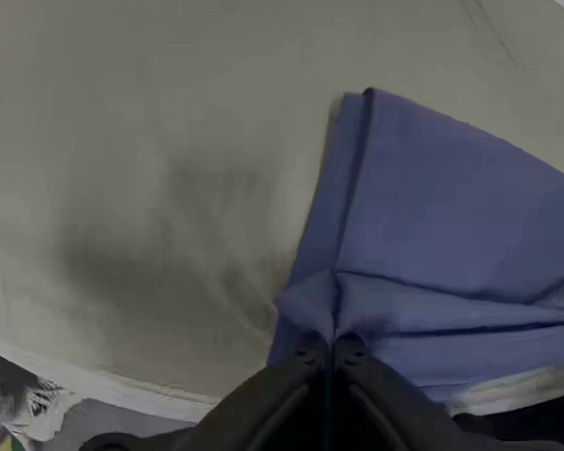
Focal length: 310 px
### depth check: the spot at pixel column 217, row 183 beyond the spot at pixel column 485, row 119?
no

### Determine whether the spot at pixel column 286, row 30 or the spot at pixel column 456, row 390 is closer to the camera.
the spot at pixel column 456, row 390

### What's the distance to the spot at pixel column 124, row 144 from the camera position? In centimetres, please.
approximately 13.0 cm

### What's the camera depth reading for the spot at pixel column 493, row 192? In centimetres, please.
approximately 16.5 cm

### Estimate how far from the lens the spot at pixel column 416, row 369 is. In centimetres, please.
approximately 13.3 cm

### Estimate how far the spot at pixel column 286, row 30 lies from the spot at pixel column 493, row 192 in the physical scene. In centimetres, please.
approximately 17.1 cm

